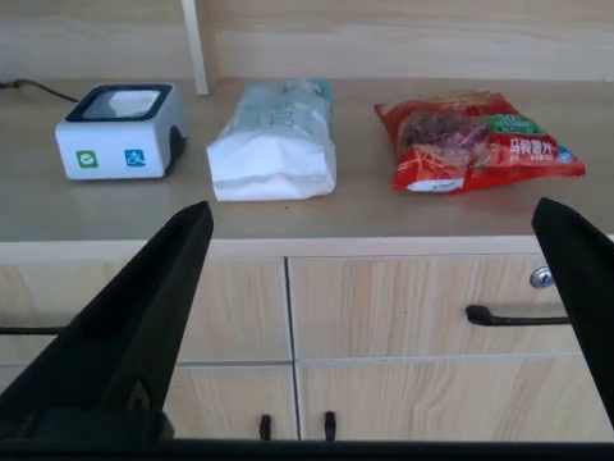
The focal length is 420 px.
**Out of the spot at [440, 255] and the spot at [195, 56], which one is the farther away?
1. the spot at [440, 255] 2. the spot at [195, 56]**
2

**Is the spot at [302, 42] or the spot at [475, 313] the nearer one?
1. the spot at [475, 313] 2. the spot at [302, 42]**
1

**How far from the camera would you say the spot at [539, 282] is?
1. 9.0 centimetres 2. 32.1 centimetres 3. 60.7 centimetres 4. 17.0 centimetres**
2

